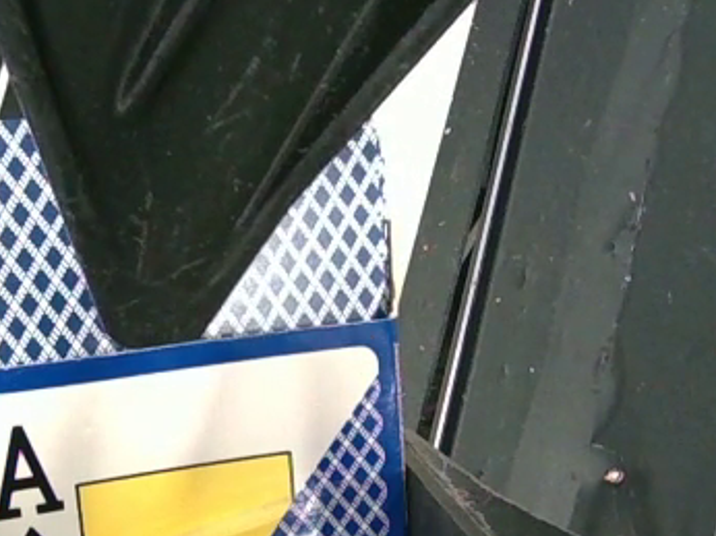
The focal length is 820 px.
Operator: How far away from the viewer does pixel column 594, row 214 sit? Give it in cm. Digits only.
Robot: 39.5
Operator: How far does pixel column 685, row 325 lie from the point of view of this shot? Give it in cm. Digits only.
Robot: 40.1
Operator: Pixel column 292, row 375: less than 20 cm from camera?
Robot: Yes.
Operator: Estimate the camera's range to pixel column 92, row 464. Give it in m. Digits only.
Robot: 0.106
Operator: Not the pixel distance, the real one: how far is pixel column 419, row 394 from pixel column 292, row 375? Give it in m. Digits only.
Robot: 0.255
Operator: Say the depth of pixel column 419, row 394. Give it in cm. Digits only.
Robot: 36.6
